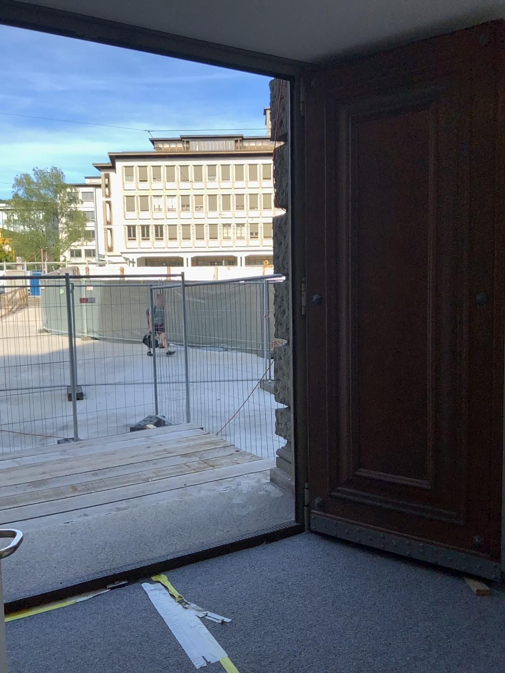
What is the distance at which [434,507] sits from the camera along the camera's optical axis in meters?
3.09

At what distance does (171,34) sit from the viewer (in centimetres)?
288

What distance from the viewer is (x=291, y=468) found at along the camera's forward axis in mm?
3654

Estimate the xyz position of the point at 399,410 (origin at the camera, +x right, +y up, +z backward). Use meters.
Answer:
(0.84, -0.46, -3.17)

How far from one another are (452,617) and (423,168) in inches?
88.5

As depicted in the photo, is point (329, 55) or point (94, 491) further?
point (94, 491)

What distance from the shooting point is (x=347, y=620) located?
2.65m

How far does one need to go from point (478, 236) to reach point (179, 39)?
187cm

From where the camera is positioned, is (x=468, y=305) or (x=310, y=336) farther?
(x=310, y=336)

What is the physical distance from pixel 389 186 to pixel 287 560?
7.22 ft

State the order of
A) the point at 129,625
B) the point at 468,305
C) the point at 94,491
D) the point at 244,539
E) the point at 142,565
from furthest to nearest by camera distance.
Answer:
the point at 94,491 > the point at 244,539 > the point at 142,565 > the point at 468,305 > the point at 129,625

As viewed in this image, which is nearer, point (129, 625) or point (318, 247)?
point (129, 625)

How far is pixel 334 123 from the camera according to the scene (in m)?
3.30

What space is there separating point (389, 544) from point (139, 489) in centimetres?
205

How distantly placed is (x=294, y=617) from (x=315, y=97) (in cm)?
287

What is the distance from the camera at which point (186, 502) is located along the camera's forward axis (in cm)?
406

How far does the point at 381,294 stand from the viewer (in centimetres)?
318

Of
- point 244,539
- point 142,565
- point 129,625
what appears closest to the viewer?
point 129,625

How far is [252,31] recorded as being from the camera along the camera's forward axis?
2840mm

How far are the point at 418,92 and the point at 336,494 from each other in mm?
2345

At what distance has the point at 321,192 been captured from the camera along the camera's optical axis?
3.39 m

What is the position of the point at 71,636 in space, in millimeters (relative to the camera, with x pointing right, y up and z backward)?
(-824, -1404, -2566)

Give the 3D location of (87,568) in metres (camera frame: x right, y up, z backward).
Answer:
(-0.90, -1.31, -3.08)
